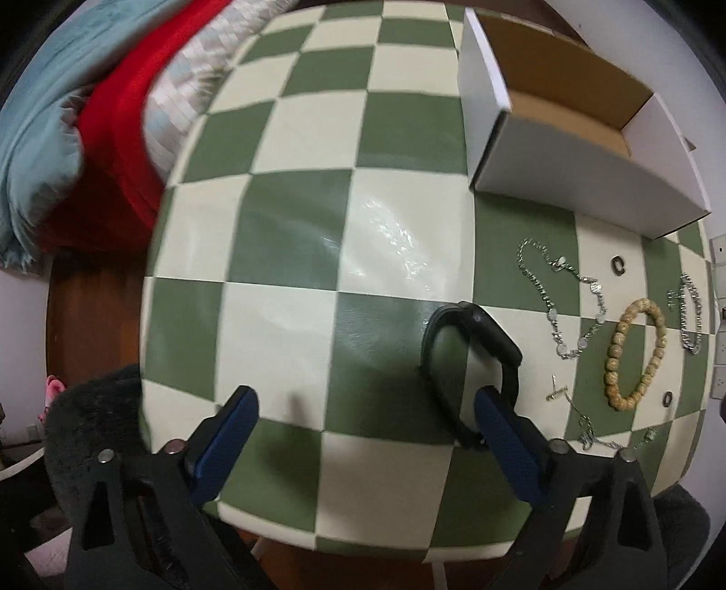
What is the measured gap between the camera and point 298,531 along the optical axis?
141 millimetres

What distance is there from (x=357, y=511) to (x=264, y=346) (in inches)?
4.65

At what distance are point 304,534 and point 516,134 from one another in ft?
0.86

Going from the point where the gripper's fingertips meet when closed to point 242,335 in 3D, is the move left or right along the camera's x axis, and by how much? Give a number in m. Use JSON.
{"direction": "left", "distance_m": 0.075}

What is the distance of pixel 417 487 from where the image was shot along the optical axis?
5.42 inches

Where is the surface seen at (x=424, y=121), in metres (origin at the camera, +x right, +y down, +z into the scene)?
(0.041, -0.130, 0.160)

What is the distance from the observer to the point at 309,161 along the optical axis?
16.6 centimetres

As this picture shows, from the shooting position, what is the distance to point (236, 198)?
17.0 centimetres

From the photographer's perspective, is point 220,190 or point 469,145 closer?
point 469,145

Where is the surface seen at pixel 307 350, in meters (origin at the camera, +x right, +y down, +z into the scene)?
(-0.032, 0.024, 0.153)

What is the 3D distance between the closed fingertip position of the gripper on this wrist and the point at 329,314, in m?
0.04

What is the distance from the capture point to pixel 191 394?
0.523 ft

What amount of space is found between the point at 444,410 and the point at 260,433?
0.363 feet

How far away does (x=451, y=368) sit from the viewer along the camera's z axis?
0.469 feet

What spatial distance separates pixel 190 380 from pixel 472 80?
267mm

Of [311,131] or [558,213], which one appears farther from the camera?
[311,131]

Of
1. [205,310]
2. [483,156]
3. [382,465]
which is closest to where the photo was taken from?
[483,156]

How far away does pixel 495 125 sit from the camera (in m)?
0.09

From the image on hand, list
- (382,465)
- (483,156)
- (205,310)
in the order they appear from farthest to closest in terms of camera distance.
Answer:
(205,310)
(382,465)
(483,156)

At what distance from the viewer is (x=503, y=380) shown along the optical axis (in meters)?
0.13

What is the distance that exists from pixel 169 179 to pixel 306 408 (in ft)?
0.73

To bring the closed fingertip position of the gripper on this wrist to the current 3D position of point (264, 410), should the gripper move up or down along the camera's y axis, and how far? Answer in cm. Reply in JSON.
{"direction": "down", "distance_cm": 2.7}

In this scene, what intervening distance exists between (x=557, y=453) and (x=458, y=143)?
0.593ft

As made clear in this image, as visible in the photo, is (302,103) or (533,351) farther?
(302,103)

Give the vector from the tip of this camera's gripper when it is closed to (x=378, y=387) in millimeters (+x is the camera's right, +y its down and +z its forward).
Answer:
(7, 8, 16)

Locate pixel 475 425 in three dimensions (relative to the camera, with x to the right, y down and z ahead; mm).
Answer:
(62, 66, 138)

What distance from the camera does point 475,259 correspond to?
0.482 ft
